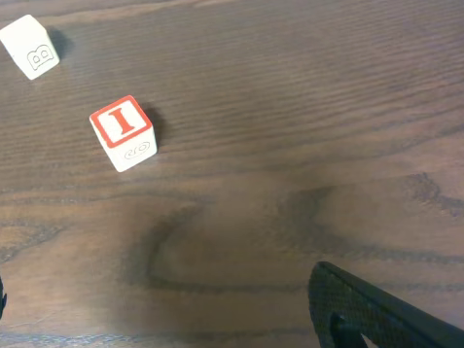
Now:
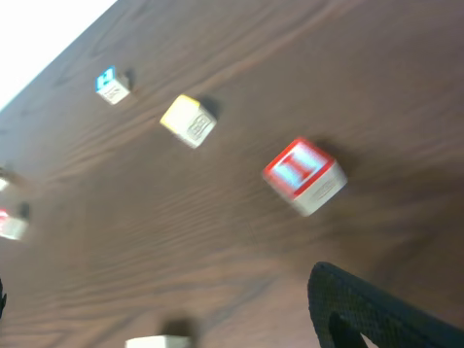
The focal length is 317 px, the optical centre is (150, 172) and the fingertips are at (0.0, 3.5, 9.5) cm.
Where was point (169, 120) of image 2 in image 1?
[6, 36]
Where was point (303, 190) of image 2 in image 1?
[119, 143]
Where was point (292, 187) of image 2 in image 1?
[111, 138]
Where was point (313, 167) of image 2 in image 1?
[134, 125]
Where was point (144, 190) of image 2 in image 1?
out of view
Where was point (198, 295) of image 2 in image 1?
out of view
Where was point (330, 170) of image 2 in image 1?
[147, 132]
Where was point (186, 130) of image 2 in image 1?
[24, 55]
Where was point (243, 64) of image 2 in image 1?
[106, 15]
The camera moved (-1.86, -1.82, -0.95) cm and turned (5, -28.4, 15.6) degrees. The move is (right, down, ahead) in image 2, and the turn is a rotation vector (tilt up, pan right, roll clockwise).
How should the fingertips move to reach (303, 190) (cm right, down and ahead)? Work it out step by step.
Match in image 1: (119, 143)
Lens distortion: small
Corrected for the turn = (119, 143) rotated by (-5, 28.4, -15.6) degrees = (278, 157)
Parallax in y = 157 - 190 = -33 px
Pixels from centre = 157 - 172 = -15 px
Depth = (focal length · move down - pixels from centre · move ahead) / parallax = (317 · (-1.82) - (-15) · (-0.95)) / (-33) = (-576.94 - 14.25) / (-33) = -591.19 / (-33) = 17.9 cm
Right of the camera = (x - centre x) · depth / focal length = (303 - 150) · 17.9 / 317 = 8.6 cm
Down from the camera = (y - centre y) · depth / focal length = (190 - 172) · 17.9 / 317 = 1.0 cm
From the fingertips = (right, down, depth) - fingertips = (8.6, 1.0, 17.9) - (0.0, 3.5, 9.5) = (8.6, -2.5, 8.4) cm
Between the fingers? no
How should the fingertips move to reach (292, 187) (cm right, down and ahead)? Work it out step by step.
Match in image 1: (111, 138)
Lens distortion: small
Corrected for the turn = (111, 138) rotated by (-5, 28.4, -15.6) degrees = (267, 155)
Parallax in y = 155 - 187 = -32 px
Pixels from centre = 155 - 172 = -17 px
Depth = (focal length · move down - pixels from centre · move ahead) / parallax = (317 · (-1.82) - (-17) · (-0.95)) / (-32) = (-576.94 - 16.15) / (-32) = -593.09 / (-32) = 18.5 cm
Right of the camera = (x - centre x) · depth / focal length = (292 - 150) · 18.5 / 317 = 8.3 cm
Down from the camera = (y - centre y) · depth / focal length = (187 - 172) · 18.5 / 317 = 0.9 cm
From the fingertips = (right, down, depth) - fingertips = (8.3, 0.9, 18.5) - (0.0, 3.5, 9.5) = (8.3, -2.6, 9.0) cm
Between the fingers? no
